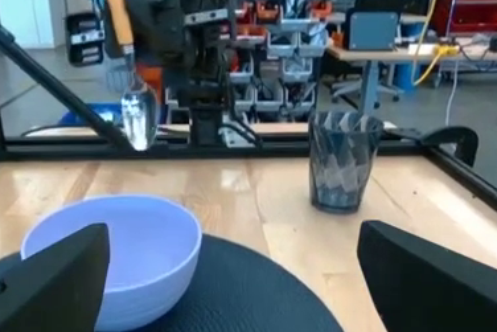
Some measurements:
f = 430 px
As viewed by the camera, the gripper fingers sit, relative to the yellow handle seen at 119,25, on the right.
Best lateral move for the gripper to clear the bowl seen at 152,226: right.
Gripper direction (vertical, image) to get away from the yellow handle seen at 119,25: down.
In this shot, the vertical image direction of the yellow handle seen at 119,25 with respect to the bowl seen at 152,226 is up.
